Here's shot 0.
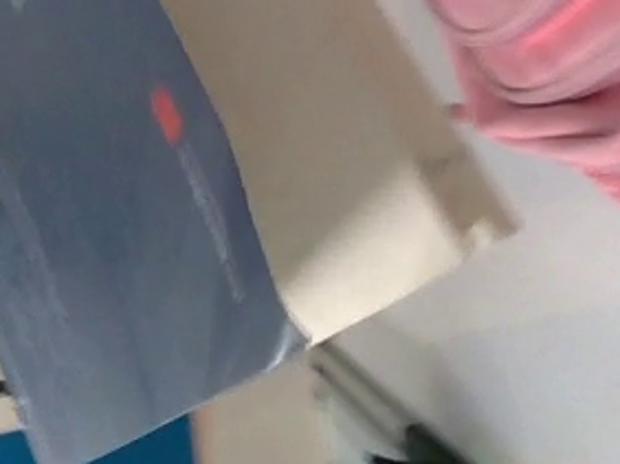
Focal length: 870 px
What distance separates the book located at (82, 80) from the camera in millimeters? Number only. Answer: 137
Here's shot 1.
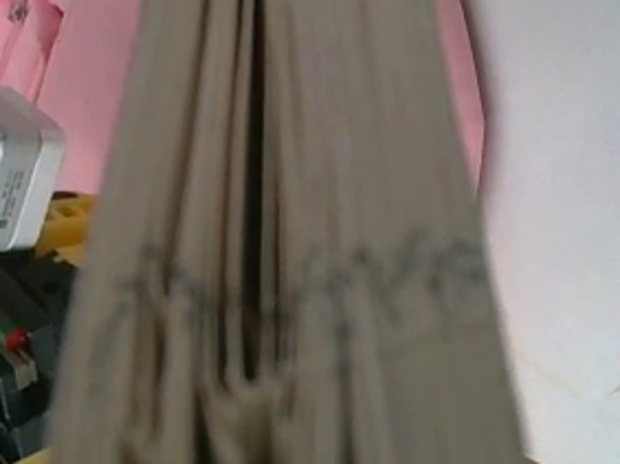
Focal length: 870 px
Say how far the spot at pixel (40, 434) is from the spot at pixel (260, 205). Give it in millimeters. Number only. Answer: 240
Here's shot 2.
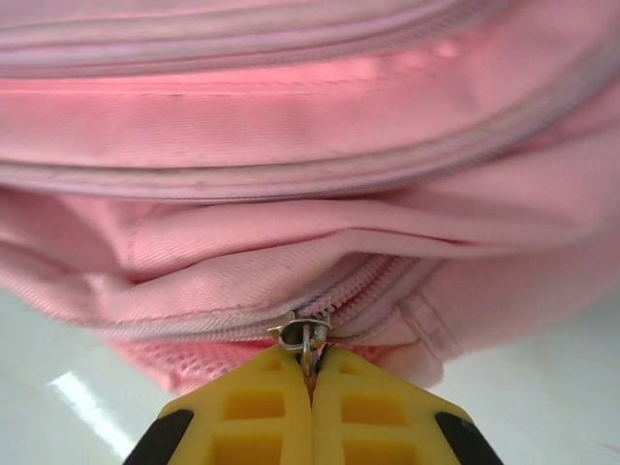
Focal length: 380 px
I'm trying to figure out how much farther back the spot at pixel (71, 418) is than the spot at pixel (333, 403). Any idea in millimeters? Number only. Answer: 150
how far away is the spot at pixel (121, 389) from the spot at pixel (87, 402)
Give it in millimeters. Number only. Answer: 27
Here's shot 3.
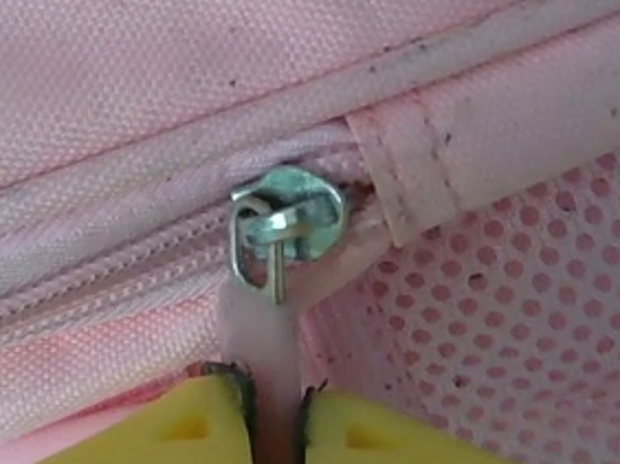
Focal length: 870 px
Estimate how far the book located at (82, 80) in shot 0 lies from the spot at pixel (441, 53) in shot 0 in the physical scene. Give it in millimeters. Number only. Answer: 397
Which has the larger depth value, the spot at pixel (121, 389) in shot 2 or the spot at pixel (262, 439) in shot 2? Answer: spot at pixel (121, 389) in shot 2
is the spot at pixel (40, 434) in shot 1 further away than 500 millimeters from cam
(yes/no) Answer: No
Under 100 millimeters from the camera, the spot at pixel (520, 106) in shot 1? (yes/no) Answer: No
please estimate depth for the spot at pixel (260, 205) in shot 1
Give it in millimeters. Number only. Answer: 66
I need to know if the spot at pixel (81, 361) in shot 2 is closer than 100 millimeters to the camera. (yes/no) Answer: No
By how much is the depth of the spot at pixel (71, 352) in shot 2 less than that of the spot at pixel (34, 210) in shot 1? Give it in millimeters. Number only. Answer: 56
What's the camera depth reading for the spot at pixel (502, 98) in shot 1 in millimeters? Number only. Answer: 278
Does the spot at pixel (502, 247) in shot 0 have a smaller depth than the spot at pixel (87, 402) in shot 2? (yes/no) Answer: No
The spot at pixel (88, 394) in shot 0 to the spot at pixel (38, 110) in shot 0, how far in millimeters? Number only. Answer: 57
